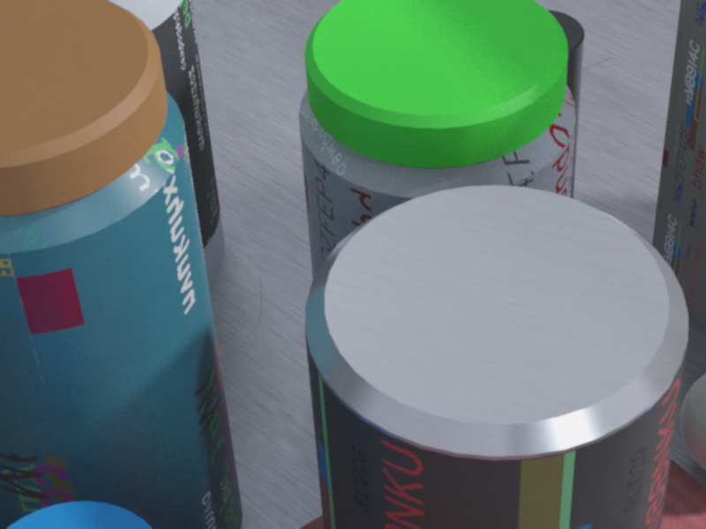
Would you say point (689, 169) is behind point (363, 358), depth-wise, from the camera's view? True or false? True
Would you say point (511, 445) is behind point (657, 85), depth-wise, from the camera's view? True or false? False
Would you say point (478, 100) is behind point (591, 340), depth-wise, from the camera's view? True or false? True
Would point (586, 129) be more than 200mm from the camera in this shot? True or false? True
